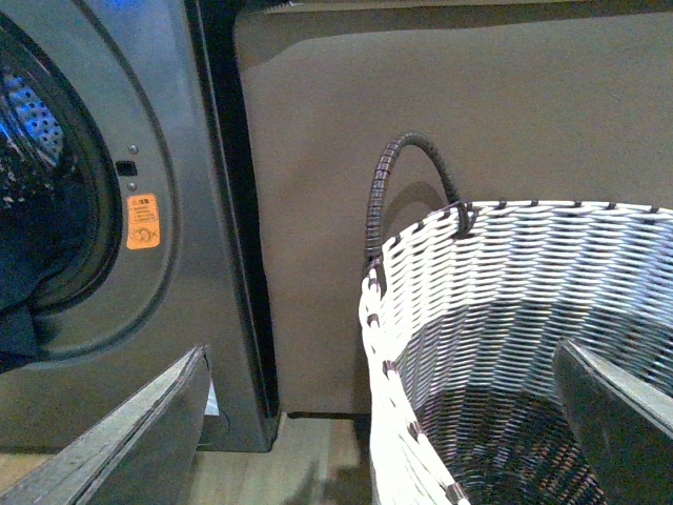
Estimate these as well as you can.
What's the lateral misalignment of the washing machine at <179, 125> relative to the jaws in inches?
5.9 in left
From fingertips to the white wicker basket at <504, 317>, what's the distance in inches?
17.1 in
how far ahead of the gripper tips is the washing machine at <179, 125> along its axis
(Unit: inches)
12.1 in
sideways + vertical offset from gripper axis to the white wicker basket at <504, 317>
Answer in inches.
7.4 in right / 9.3 in down
